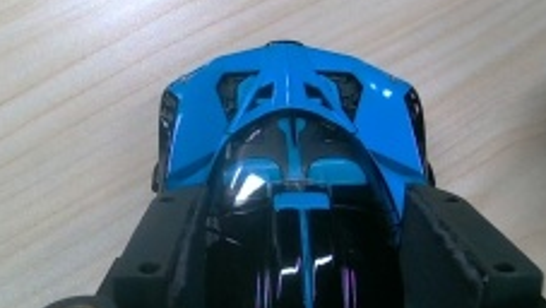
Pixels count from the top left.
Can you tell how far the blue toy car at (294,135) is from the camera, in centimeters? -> 11.5 centimeters.
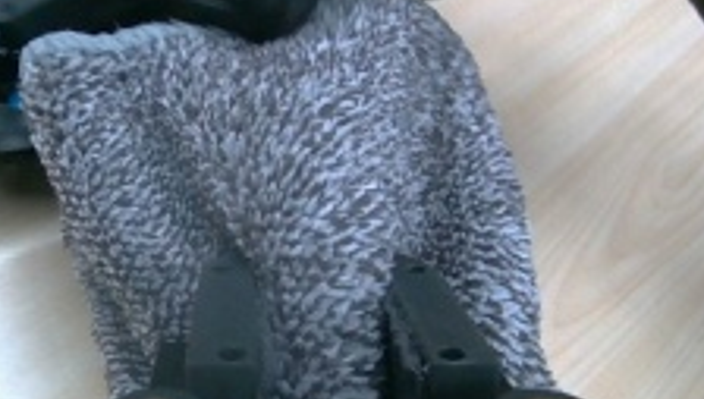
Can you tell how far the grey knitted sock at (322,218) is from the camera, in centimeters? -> 9.5 centimeters.
